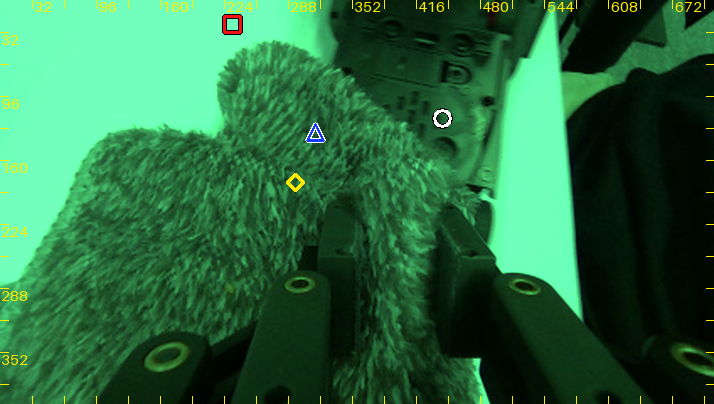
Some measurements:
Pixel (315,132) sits 10 centimeters from the camera.
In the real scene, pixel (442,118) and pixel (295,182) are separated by 6 centimeters, point to point.
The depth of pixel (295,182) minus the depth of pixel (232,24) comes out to -8 centimeters.
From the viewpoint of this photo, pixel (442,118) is 13 centimeters away.
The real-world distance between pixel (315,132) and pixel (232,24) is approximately 11 centimeters.
